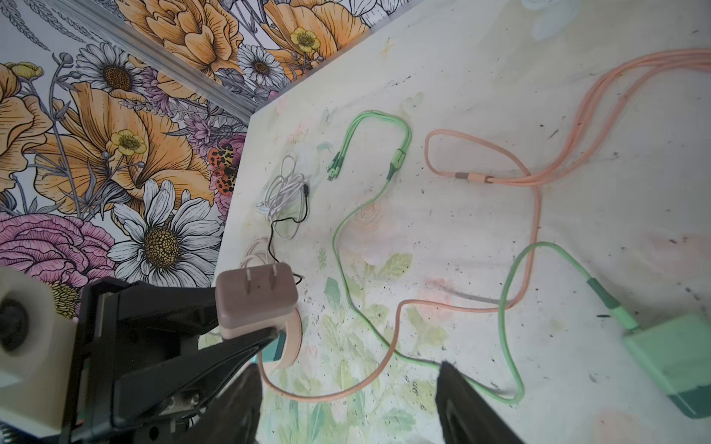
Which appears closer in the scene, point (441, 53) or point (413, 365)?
point (413, 365)

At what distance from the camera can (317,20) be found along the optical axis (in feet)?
1.647

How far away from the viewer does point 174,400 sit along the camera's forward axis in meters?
0.140

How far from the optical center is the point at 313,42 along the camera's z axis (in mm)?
551

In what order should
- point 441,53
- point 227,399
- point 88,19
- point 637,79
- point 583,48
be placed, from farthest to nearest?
point 88,19
point 441,53
point 583,48
point 637,79
point 227,399

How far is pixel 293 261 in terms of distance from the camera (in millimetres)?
472

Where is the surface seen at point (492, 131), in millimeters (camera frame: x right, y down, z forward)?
(160, -107, 275)

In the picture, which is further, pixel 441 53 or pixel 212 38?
pixel 212 38

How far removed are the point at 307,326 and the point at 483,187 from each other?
316 millimetres

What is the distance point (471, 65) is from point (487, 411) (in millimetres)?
362

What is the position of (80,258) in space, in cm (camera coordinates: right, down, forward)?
(-60.4, 4.8, 55.8)

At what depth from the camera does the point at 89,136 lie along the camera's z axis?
569 millimetres

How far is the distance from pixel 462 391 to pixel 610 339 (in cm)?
19.9

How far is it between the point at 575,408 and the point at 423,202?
0.715ft

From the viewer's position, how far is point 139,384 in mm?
128

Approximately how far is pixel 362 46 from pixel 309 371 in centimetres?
54.3

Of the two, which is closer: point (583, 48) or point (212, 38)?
point (583, 48)

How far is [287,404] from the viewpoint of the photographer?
1.311ft

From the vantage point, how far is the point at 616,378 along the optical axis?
0.179 meters

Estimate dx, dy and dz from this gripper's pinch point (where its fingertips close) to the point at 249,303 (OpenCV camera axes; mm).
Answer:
(-52, -16, 39)

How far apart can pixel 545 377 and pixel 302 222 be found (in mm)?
394

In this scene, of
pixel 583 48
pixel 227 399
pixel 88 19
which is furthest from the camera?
pixel 88 19

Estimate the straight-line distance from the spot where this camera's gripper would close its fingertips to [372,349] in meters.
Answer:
0.242

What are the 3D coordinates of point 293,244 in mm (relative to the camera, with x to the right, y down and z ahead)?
(-107, 18, 483)

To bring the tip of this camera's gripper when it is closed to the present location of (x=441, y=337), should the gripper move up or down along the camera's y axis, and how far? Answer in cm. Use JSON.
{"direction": "down", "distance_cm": 5.2}

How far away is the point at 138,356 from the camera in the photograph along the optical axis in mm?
147

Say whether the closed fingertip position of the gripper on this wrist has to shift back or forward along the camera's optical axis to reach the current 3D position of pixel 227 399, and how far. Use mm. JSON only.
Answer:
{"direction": "back", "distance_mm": 22}
